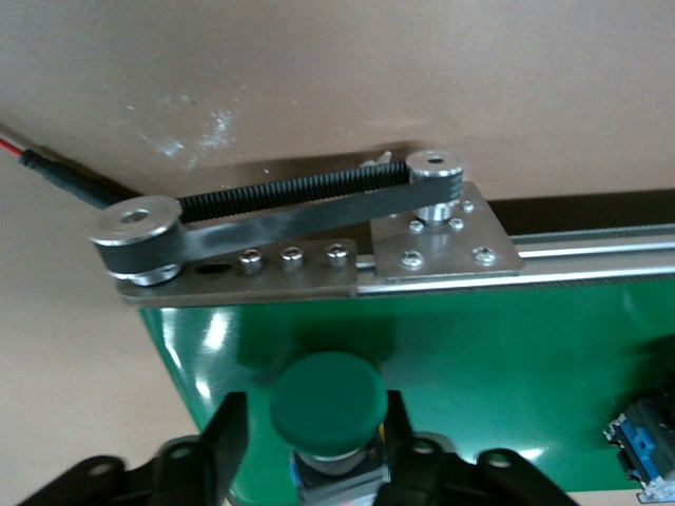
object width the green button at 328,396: 3.8 centimeters
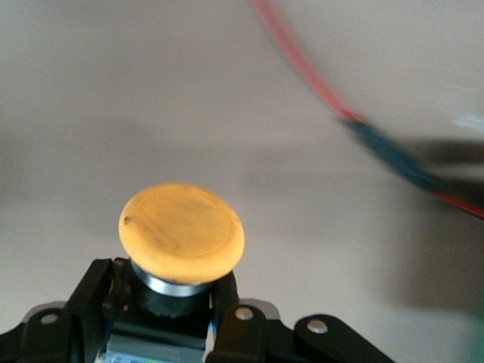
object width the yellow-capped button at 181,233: 3.8 centimeters
